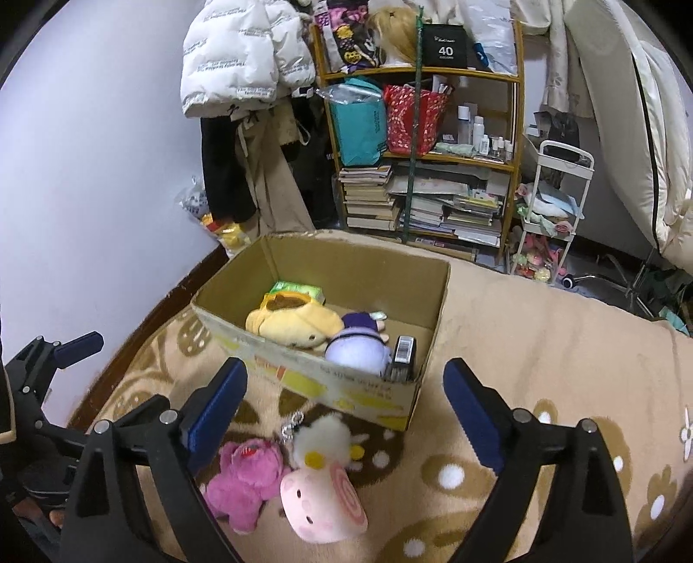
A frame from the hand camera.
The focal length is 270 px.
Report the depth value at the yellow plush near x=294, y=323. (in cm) 28.6 cm
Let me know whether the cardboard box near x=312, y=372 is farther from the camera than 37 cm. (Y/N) N
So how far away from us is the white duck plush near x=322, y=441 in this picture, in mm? 214 mm
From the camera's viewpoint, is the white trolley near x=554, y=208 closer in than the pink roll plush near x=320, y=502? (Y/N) N
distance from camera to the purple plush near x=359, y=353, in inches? 10.2 in
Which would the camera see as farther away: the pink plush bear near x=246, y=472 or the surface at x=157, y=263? the surface at x=157, y=263
